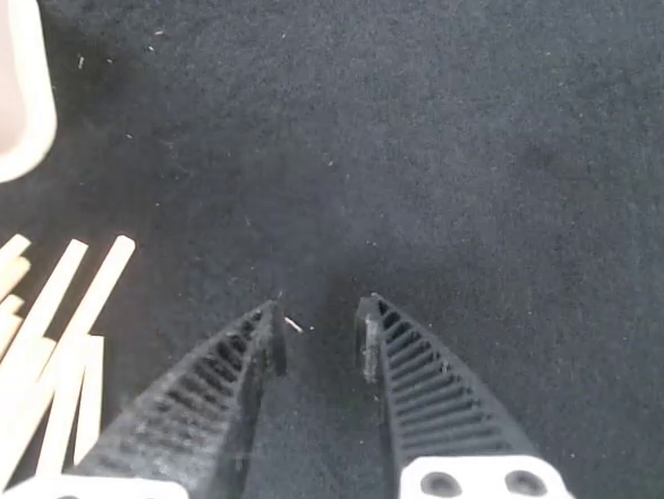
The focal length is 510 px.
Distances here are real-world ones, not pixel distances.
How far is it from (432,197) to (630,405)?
0.083 metres

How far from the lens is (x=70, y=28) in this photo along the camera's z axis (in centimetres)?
16.7

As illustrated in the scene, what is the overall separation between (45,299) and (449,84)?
0.138 meters

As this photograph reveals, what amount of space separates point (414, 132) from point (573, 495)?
0.378 ft

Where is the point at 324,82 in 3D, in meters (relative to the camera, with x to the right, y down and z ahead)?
(-0.002, -0.053, 0.164)

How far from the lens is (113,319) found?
150 millimetres

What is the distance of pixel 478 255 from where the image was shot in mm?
154

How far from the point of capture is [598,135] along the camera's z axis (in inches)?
6.34

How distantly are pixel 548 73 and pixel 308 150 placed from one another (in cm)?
8.2

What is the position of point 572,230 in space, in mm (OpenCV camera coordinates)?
(74, -6, 155)

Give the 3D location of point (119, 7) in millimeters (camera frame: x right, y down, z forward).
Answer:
(-69, -78, 169)

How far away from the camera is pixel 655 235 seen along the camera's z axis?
15.5 cm

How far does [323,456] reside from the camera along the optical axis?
14.3cm

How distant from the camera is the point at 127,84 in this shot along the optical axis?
0.537 ft

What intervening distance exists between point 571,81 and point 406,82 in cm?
5.4

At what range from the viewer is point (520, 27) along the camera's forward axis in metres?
0.168

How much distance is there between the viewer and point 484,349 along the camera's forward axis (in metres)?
0.148

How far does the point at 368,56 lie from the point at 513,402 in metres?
0.115
